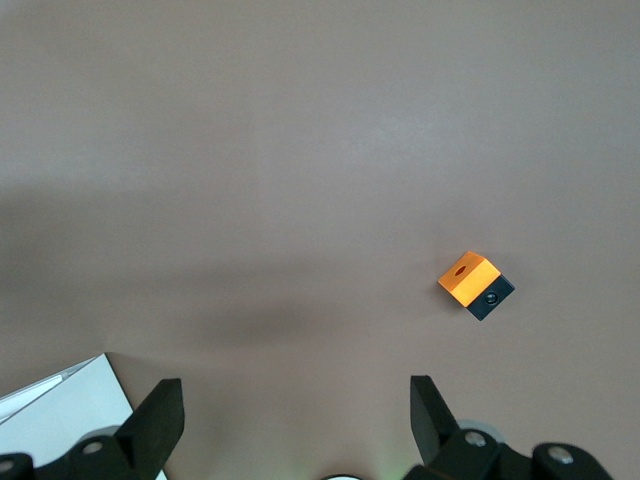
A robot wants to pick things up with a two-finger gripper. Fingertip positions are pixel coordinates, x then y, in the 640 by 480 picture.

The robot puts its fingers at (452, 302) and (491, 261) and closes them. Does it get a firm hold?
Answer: Yes

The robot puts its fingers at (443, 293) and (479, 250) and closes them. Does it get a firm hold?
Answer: Yes

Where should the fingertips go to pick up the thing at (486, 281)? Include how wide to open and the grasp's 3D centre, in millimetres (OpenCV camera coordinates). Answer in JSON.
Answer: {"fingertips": [[456, 306], [496, 265]], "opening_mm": 87, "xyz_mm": [235, 68, 589]}

